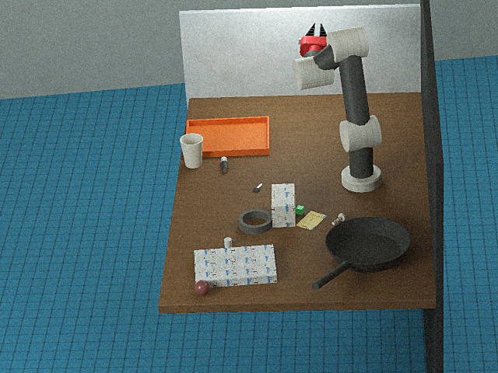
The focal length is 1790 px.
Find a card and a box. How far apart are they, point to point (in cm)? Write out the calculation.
Card: at (311, 220), depth: about 518.4 cm
Box: at (283, 205), depth: about 512.8 cm
Difference across the image: about 9.3 cm
Depth difference = 518.4 - 512.8 = 5.6 cm
Straight-line distance = sqrt(difference across the image^2 + depth difference^2) = sqrt(9.3^2 + 5.6^2) = 10.9 cm
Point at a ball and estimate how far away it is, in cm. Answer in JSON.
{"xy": [202, 287], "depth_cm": 487.1}
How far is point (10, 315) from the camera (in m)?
6.256
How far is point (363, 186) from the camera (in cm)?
528.2
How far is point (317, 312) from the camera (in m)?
6.169
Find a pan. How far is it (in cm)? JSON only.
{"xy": [365, 246], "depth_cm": 504.8}
